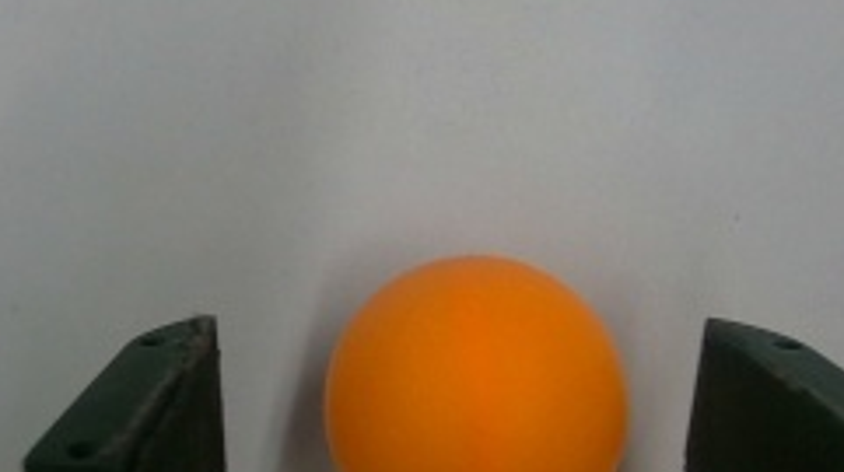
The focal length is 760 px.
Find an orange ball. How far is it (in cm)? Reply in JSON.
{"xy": [478, 407], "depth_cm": 9.3}
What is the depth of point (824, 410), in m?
0.073
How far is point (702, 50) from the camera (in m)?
0.135
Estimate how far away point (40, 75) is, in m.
0.150
